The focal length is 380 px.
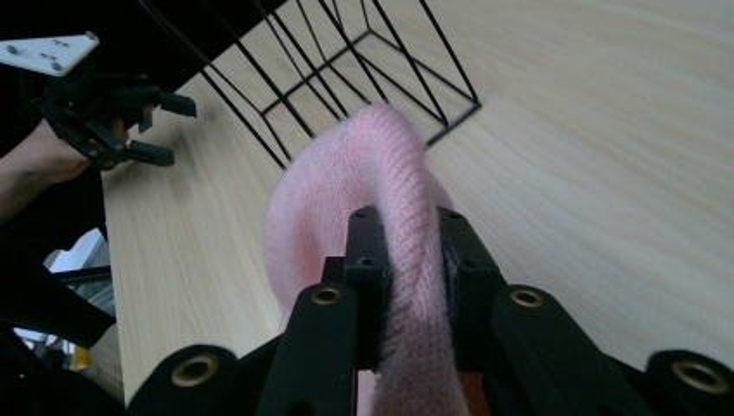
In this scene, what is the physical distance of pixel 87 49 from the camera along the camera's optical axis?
14.03 inches

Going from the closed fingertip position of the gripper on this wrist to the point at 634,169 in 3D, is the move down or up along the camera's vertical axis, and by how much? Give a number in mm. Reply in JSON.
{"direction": "up", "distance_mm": 31}

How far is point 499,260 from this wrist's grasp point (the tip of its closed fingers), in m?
0.156

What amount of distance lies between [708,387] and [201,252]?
0.369 metres

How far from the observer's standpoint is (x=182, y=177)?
16.97 inches

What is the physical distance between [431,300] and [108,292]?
1.602 m

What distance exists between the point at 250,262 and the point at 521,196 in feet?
0.743

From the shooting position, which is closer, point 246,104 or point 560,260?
point 560,260

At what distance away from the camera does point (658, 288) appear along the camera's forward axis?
0.204m

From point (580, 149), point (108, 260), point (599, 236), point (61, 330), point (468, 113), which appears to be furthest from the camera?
point (108, 260)

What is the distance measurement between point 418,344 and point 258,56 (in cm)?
50.3

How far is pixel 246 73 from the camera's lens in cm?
49.1

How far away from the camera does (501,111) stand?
30.2 cm

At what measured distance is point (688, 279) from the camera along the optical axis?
0.200 metres

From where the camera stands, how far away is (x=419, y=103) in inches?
13.38

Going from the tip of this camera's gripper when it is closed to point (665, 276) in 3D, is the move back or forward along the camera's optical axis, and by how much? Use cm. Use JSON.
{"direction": "forward", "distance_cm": 9.3}

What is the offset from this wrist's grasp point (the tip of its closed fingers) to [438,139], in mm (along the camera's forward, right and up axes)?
(200, 51, 63)

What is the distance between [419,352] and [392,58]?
1.200ft

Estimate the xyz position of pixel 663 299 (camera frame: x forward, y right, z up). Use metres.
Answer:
(0.201, 0.160, -0.049)

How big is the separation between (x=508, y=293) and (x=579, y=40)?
0.319 metres

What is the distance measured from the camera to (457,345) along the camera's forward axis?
0.078 metres

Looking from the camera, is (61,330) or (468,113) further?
(61,330)

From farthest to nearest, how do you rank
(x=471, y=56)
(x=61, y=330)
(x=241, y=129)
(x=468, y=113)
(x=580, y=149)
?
1. (x=61, y=330)
2. (x=241, y=129)
3. (x=471, y=56)
4. (x=468, y=113)
5. (x=580, y=149)

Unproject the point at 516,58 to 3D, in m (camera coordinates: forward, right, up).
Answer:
(0.325, 0.130, 0.130)

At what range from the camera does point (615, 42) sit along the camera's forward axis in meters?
0.293

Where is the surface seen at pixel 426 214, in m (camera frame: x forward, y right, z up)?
(0.085, 0.014, -0.001)

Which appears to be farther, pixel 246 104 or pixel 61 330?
pixel 61 330
